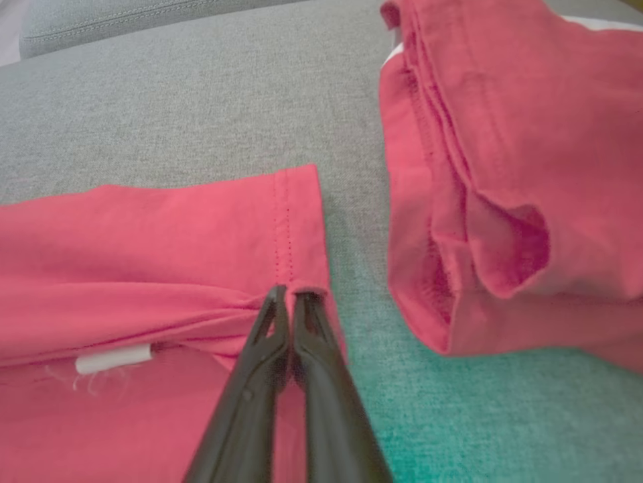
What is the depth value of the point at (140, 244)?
The scene depth at the point at (140, 244) is 0.118 m.
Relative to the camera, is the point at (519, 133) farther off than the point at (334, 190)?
No.
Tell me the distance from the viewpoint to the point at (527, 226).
Seen from the camera, the point at (527, 226) lies at a depth of 0.090 m.
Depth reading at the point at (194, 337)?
The point at (194, 337) sits 0.100 m from the camera.
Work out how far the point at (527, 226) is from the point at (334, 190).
The real-world distance between the point at (527, 226) and the point at (334, 190) is approximately 0.077 m.
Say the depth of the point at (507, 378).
The depth of the point at (507, 378) is 0.109 m.
